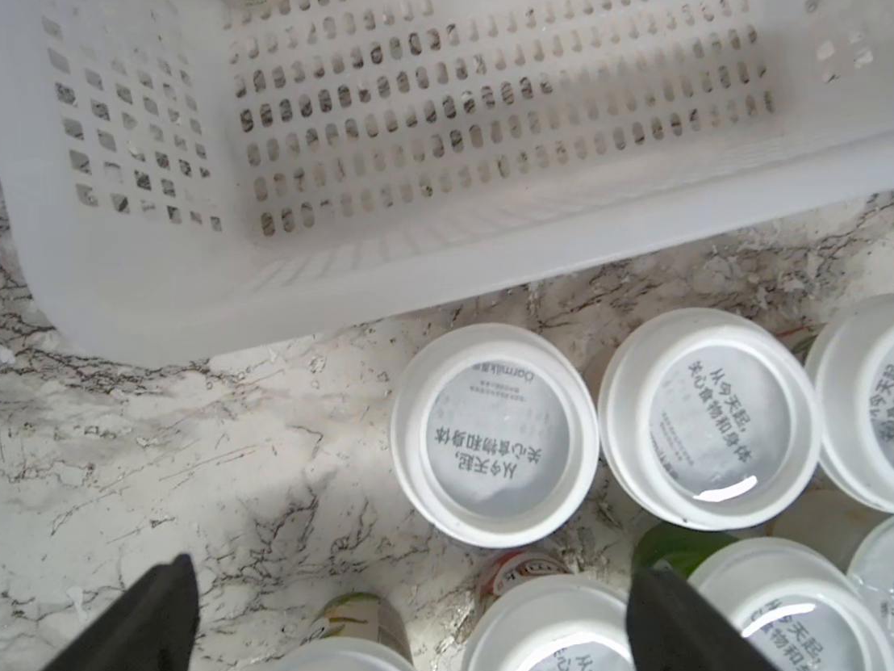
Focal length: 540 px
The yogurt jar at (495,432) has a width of 2.7 inches.
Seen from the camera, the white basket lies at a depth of 10.5 inches.
